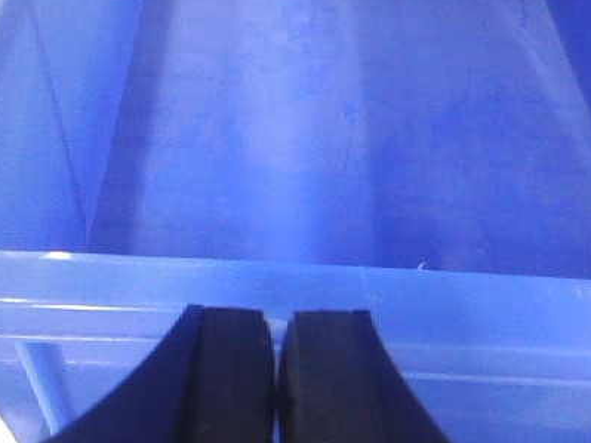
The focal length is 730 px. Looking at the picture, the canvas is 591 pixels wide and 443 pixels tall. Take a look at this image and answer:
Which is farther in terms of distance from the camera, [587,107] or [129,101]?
[587,107]

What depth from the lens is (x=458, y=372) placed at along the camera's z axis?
185mm

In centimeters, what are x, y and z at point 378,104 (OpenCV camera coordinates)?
(5.4, -7.6, 47.7)

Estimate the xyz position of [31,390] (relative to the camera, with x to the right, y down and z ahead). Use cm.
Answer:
(-8.4, 5.4, 23.3)

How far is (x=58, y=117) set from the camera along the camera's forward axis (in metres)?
0.312

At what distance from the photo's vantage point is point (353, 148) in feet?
1.472

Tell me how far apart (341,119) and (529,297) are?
0.947 feet

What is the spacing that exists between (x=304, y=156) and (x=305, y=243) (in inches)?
2.57

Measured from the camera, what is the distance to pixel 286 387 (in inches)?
3.92

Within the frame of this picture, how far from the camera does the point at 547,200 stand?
0.441 meters

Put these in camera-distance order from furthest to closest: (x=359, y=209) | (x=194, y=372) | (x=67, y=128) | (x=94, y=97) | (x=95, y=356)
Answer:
(x=359, y=209) > (x=94, y=97) > (x=67, y=128) > (x=95, y=356) > (x=194, y=372)

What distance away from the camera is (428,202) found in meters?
0.429

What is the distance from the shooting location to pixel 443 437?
0.090m

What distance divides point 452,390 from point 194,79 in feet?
0.990

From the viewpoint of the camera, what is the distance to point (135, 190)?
1.334 ft

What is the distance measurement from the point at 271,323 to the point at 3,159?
0.124 metres

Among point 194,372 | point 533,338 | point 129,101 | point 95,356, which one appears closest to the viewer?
point 194,372

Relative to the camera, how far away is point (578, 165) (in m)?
0.461

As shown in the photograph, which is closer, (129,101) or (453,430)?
(453,430)

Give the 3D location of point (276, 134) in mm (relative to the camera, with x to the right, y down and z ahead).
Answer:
(-12, -54, 448)

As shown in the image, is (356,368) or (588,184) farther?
(588,184)

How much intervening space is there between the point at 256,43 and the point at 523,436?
1.067ft
